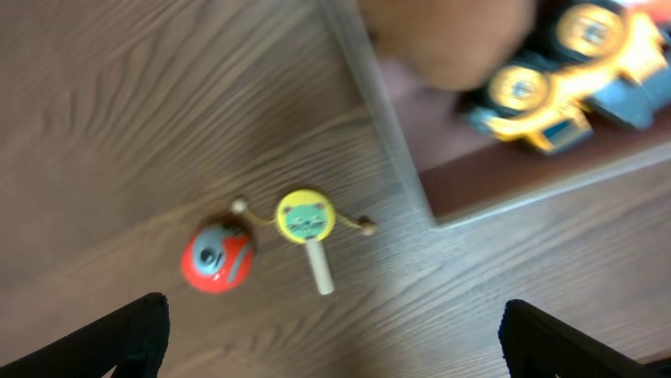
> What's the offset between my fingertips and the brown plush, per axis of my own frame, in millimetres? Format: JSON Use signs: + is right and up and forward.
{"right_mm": 59, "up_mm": 66, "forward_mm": 116}
